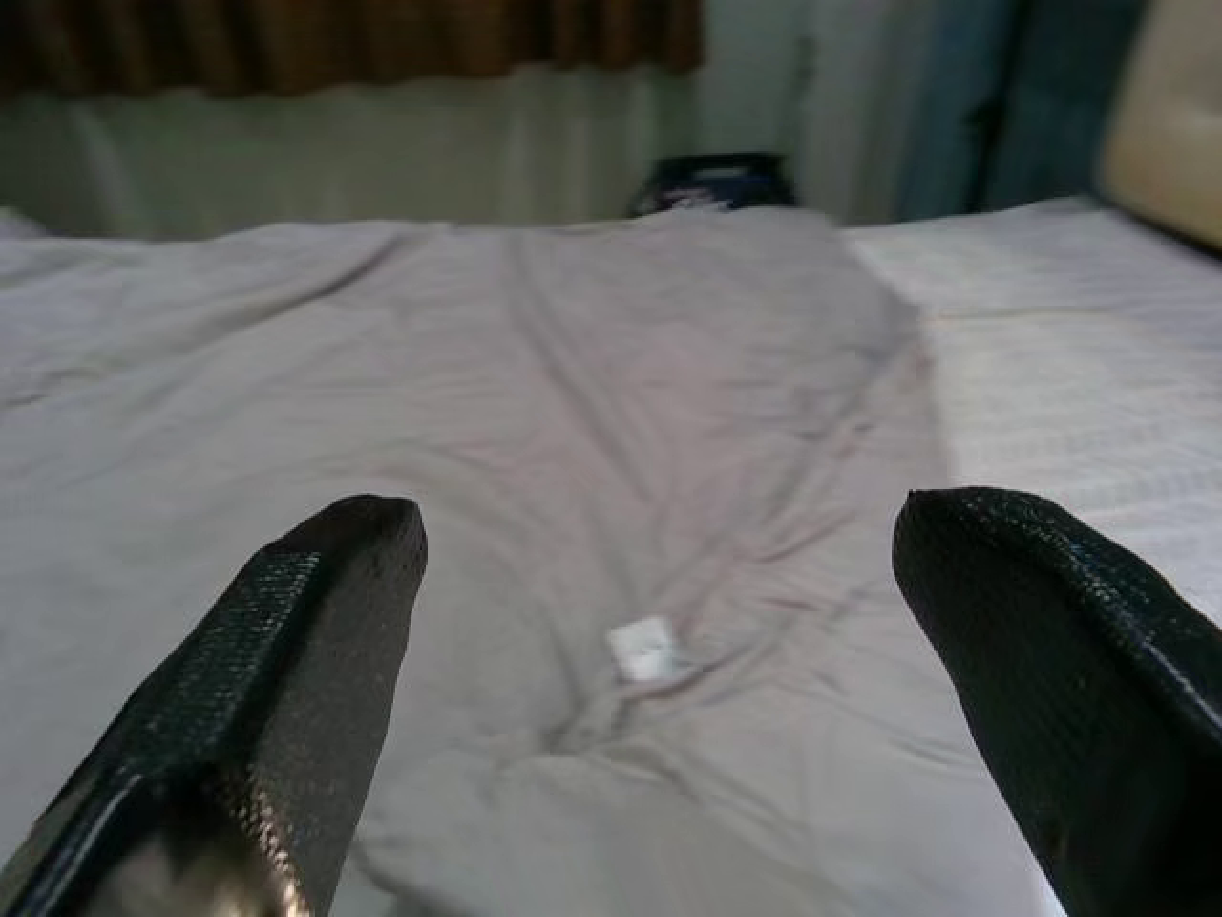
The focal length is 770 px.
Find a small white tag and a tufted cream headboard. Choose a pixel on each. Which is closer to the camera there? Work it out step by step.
Small white tag: at (642, 648), depth ≈ 41.4 cm
Tufted cream headboard: at (1165, 144), depth ≈ 97.6 cm
Compare the depths: 41.4 < 97.6
Answer: small white tag
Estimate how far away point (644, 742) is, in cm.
35.5
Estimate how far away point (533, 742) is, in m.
0.377
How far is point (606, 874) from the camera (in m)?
0.276
